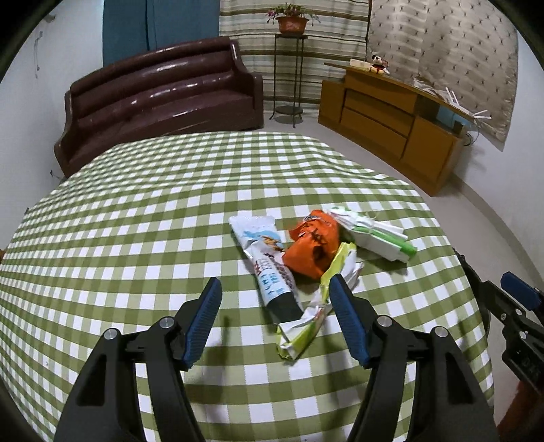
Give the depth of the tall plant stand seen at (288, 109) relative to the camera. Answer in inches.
Roughly 69.3 in from the viewpoint.
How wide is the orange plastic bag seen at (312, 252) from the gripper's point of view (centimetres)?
I'd say 3.8 cm.
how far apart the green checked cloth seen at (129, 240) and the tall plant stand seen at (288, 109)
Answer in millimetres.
Around 1976 mm.
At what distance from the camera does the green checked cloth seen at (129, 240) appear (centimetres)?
Roughly 17.7 cm.
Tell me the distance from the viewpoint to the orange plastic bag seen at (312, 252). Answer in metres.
About 0.136 m from the camera.
